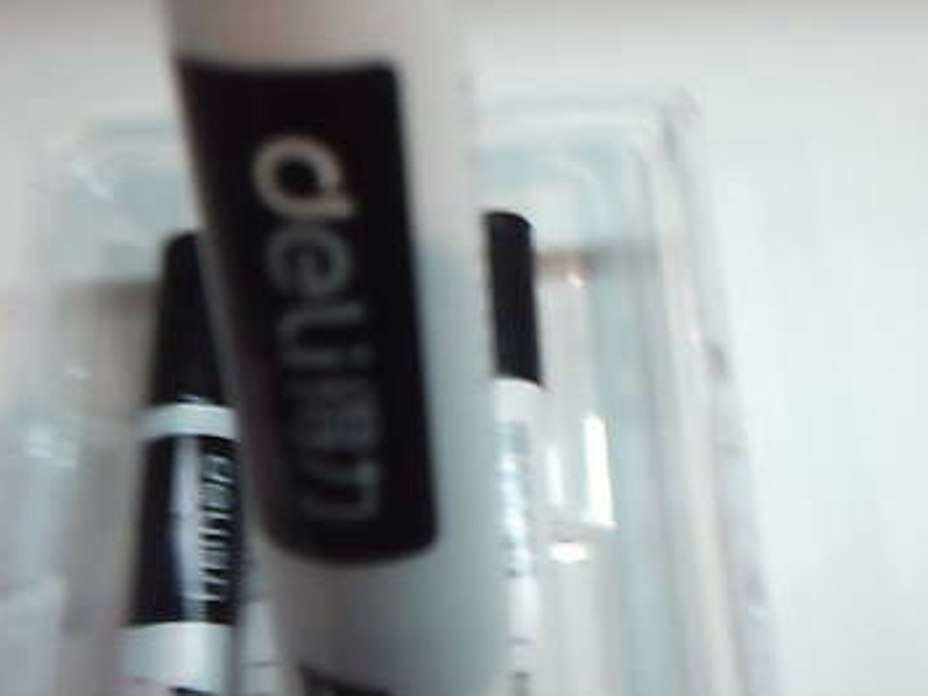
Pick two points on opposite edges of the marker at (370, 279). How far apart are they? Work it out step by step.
Real size ≈ 1.3 cm
Edges: (212, 296), (480, 268)
Apparent size = sqrt((480 - 212)^2 + (296 - 268)^2) = 269 px
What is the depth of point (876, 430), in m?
0.197
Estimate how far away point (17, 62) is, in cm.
23.0
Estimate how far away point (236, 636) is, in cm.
16.5
